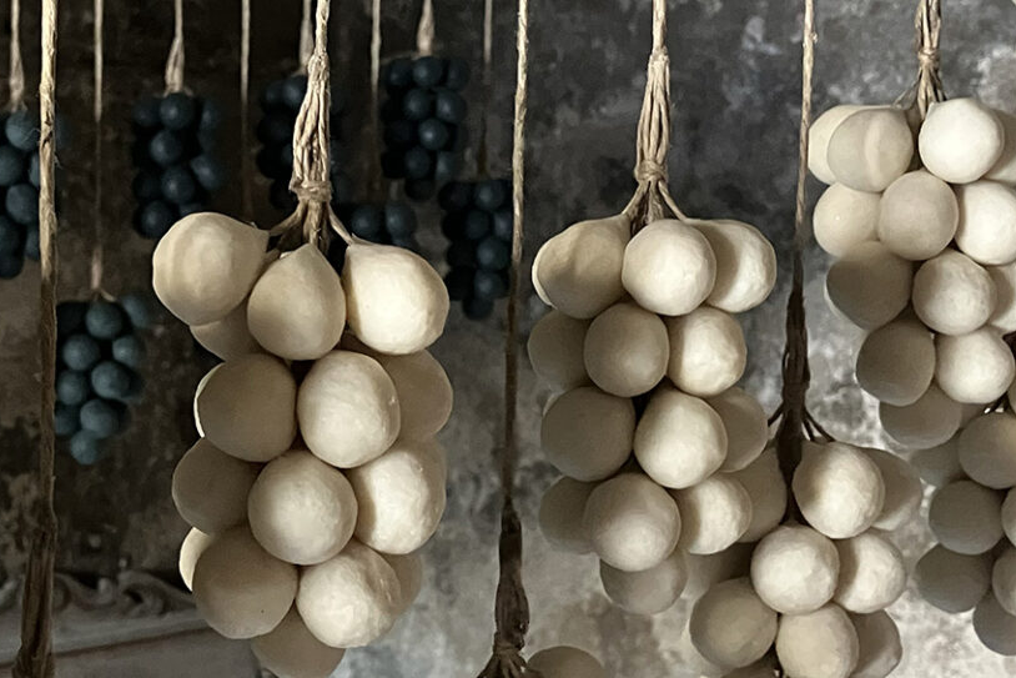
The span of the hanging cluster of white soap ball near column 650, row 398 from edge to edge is 0.087 m.
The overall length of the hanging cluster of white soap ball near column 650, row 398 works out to 0.167 m.
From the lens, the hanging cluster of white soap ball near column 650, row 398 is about 0.865 m away.
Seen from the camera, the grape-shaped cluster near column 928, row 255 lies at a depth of 0.928 m.
